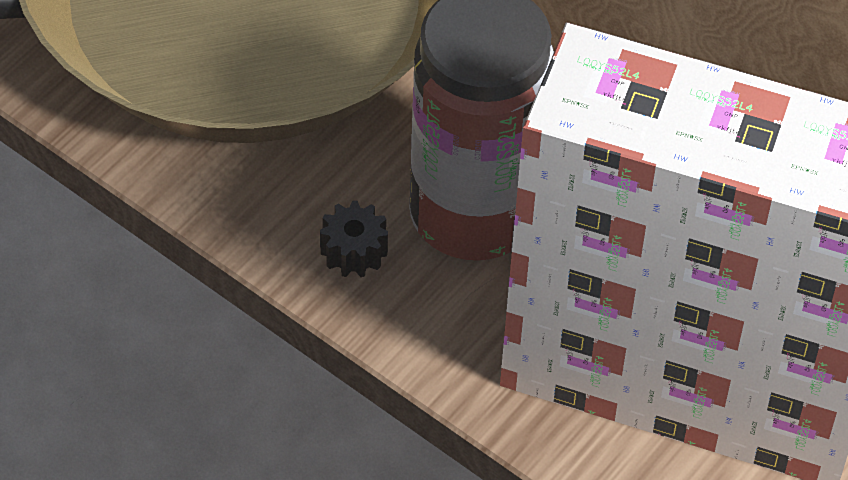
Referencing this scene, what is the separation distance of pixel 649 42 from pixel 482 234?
124mm

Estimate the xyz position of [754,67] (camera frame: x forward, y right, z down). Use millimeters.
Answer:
(1258, 155, -81)

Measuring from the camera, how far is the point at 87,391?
236.7cm

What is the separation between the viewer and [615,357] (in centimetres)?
125.1

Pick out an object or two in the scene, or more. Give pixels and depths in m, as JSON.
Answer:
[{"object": "jar", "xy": [473, 120], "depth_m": 1.245}]

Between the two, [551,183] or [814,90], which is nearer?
[551,183]

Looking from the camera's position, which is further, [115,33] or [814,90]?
[115,33]

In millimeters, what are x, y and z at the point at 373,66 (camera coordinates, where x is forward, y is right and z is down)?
(1410, -26, -91)

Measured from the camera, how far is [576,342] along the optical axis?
125.2 cm

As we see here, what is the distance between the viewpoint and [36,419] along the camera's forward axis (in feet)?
7.709

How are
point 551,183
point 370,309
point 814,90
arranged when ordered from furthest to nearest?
1. point 370,309
2. point 814,90
3. point 551,183

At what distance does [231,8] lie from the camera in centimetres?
143.0

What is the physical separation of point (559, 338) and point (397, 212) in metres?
0.146

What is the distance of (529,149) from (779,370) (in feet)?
0.547

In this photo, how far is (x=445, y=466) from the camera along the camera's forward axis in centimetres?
233.3

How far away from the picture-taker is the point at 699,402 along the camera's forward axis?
1.257 metres

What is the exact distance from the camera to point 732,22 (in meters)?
1.246

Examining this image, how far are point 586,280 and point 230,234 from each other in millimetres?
225
